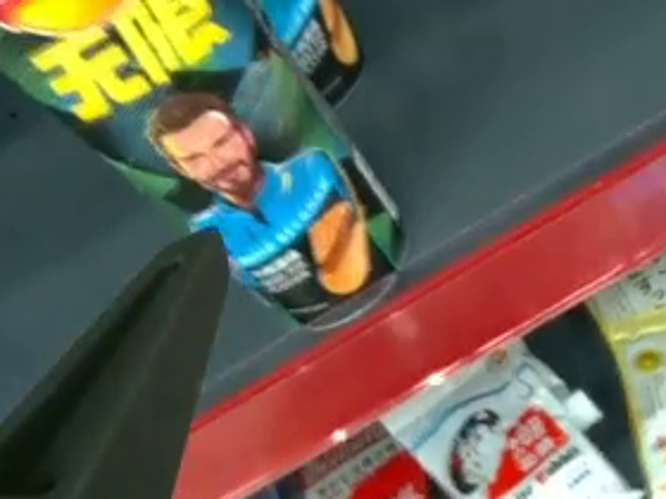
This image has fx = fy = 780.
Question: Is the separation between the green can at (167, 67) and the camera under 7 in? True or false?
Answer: False

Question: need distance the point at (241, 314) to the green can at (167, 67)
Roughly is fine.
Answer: Roughly 5 in

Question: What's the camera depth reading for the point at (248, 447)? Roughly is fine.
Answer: Roughly 12 in

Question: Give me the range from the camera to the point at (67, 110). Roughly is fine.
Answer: Roughly 9 in

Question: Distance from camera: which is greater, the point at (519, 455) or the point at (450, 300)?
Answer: The point at (519, 455)

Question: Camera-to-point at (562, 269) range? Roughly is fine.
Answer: Roughly 12 in

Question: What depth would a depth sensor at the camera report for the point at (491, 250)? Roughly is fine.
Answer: Roughly 11 in

